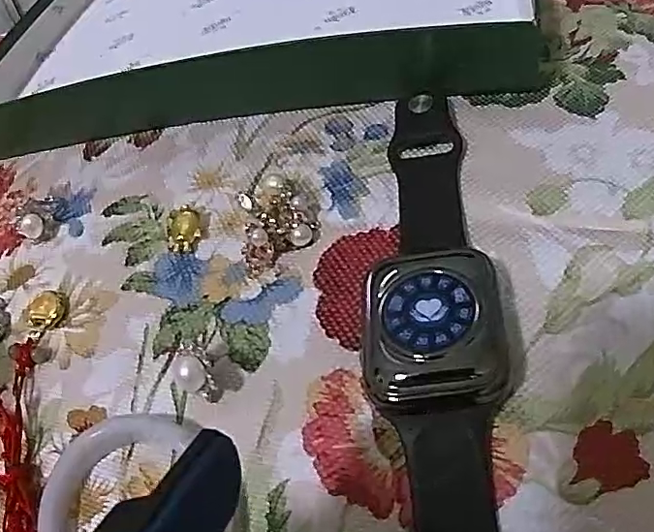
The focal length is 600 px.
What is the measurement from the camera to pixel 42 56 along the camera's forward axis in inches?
14.51

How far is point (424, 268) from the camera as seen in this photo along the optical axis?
0.167 metres

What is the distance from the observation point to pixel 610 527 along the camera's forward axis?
126 millimetres

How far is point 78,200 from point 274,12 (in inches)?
5.86

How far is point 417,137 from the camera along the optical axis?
0.221 m

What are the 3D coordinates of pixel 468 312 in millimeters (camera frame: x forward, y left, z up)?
(154, -37, -12)

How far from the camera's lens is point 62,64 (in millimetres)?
352

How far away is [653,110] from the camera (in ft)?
0.681

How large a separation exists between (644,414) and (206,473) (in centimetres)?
11.3

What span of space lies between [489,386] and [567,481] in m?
0.032

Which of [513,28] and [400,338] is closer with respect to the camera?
[400,338]

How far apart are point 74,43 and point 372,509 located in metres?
0.361

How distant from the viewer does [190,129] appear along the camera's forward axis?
26.7 centimetres

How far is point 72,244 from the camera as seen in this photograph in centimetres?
24.1

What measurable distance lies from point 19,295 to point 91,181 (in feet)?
0.207

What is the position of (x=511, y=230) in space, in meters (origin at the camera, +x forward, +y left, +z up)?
(0.189, -0.060, 0.012)

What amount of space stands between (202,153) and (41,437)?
13.3 cm

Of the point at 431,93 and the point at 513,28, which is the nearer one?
the point at 513,28

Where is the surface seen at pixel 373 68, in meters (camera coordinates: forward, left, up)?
(0.230, -0.016, 0.079)

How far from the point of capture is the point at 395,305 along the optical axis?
160mm

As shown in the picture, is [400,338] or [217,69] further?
[217,69]

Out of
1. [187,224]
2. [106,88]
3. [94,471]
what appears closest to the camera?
[94,471]

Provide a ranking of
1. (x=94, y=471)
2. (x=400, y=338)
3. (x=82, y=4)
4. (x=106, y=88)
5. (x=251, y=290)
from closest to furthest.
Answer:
(x=400, y=338) → (x=94, y=471) → (x=251, y=290) → (x=106, y=88) → (x=82, y=4)
